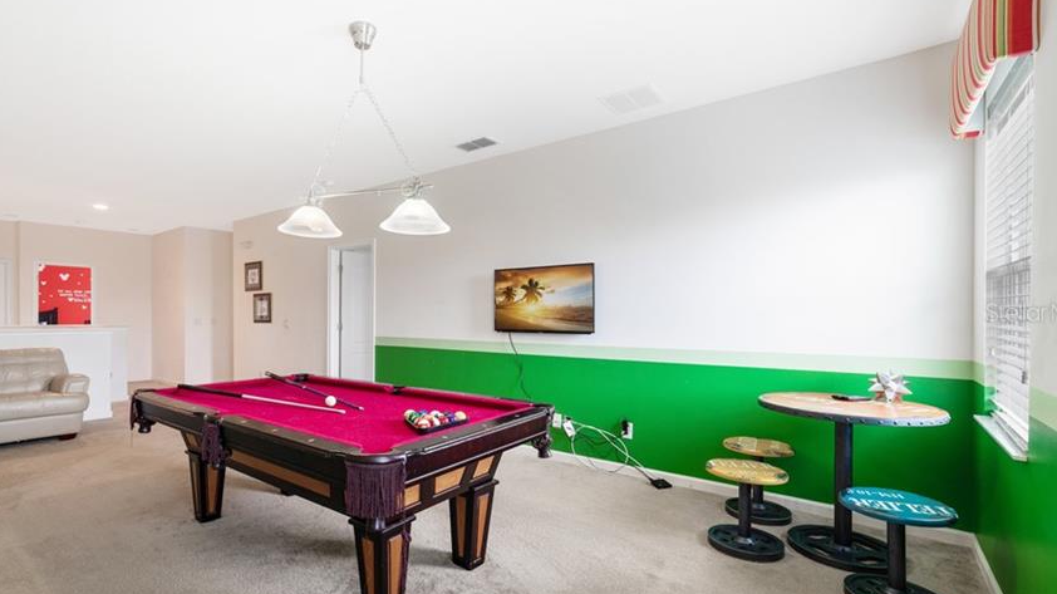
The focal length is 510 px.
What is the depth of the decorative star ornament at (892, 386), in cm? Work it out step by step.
Opposite edges: (868, 390), (910, 390)
True size ~ 22.0 cm
Size in the image = 910 - 868 = 42 px
Distance from the camera = focal length * true size / size in the image = 510 * 22.0 / 42 = 267.1 cm
